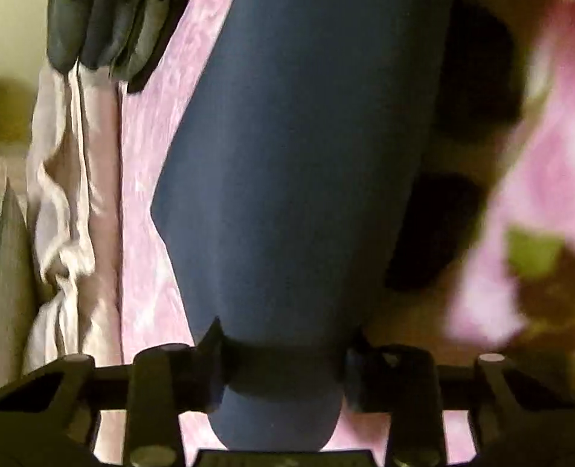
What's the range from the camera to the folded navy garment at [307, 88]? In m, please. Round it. 0.10 m or so.
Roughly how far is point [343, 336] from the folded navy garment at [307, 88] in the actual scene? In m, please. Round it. I'd say 0.07 m.
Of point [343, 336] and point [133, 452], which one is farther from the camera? Point [343, 336] is more distant.
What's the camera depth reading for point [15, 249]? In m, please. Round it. Somewhere near 0.71 m.
